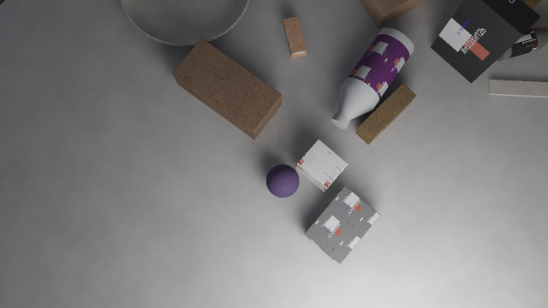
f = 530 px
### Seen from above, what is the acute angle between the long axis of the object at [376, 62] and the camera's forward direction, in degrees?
35

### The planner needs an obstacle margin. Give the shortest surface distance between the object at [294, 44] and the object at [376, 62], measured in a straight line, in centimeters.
9

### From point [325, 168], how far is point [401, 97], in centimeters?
18

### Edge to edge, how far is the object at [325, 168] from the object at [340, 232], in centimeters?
2

